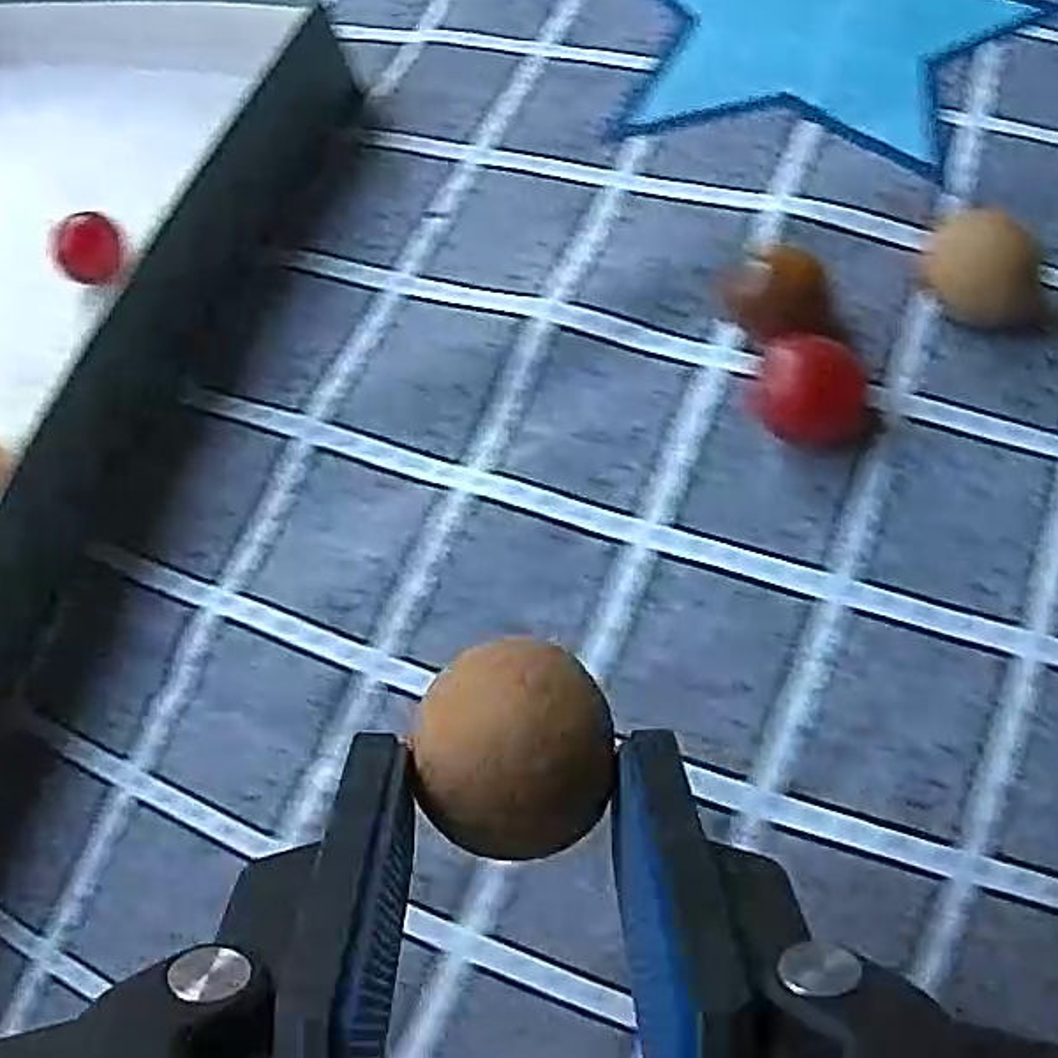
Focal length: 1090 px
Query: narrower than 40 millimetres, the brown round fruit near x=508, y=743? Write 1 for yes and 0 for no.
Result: 1
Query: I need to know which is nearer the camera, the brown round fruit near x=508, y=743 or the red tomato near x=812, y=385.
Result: brown round fruit
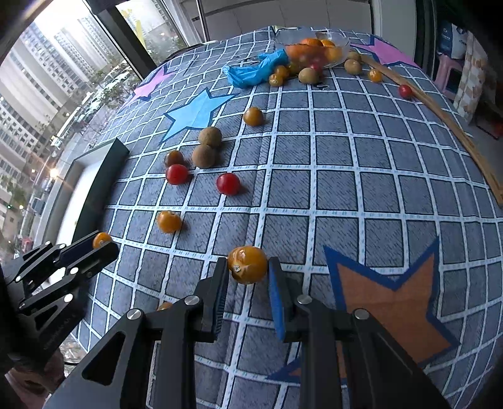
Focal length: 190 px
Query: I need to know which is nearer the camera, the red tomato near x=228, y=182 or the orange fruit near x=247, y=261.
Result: orange fruit
